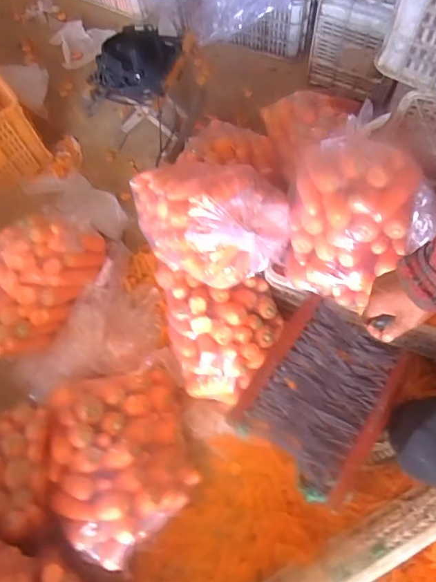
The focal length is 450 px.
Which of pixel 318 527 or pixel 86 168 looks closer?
pixel 318 527

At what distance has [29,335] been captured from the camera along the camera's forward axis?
1.144m

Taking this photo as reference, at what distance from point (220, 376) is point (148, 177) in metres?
0.486

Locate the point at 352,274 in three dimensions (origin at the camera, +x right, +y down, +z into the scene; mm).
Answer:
(265, -35, 889)

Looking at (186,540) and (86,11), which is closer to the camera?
(186,540)

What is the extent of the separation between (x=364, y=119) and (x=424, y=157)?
0.267 metres

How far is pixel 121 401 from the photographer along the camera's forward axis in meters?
1.065

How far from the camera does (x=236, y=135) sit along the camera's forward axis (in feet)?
4.179

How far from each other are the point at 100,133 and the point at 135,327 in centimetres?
81.9

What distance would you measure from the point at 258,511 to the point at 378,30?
1.287m

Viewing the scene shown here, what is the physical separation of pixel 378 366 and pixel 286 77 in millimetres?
1148

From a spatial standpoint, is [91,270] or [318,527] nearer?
[318,527]

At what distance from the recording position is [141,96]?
1.220 metres

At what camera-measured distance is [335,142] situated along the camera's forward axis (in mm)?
840

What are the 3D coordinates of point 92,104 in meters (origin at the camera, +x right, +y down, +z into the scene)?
(-0.359, -0.536, 1.241)

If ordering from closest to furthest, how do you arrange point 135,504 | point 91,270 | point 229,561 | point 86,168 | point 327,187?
point 327,187 → point 135,504 → point 229,561 → point 91,270 → point 86,168

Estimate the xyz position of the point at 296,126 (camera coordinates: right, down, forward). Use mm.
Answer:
(221, -463, 1209)

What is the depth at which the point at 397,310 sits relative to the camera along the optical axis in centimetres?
55.6

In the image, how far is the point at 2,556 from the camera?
87.2 centimetres

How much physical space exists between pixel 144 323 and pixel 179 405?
232mm

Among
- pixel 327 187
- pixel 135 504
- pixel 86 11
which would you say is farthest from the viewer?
pixel 86 11

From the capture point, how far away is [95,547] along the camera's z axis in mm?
941

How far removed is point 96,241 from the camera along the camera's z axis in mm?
1238
